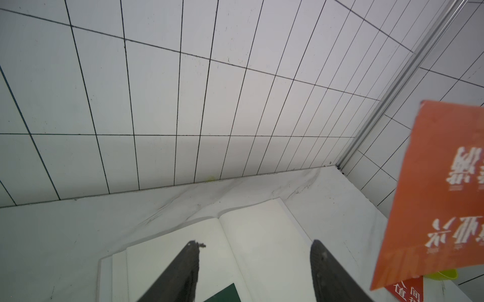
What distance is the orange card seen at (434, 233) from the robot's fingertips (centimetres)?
10.5 cm.
